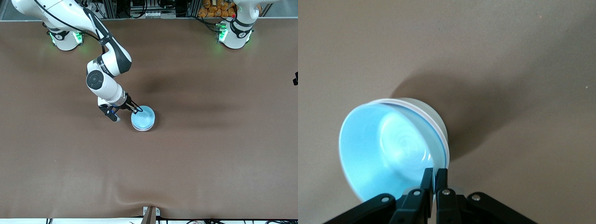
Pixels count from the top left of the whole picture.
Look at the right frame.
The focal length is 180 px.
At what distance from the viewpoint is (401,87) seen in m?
0.222

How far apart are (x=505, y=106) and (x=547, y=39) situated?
7.7 centimetres

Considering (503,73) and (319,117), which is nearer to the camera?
(503,73)

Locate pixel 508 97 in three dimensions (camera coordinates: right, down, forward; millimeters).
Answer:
(66, -16, 198)

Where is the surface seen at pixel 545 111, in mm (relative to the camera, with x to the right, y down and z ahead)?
(105, -1, 194)

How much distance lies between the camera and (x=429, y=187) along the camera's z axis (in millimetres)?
130

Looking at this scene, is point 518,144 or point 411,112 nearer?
point 411,112

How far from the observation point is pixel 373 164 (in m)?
0.201

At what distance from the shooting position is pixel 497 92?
0.654 ft

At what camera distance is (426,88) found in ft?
0.705

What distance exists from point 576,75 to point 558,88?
0.065 ft

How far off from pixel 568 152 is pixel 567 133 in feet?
0.075

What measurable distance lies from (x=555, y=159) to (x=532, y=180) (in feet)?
0.125

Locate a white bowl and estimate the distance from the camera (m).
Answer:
[433, 121], 0.176 m

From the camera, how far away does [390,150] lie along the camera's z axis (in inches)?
8.36

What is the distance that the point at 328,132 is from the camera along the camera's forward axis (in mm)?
267

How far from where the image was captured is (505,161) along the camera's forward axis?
0.727ft
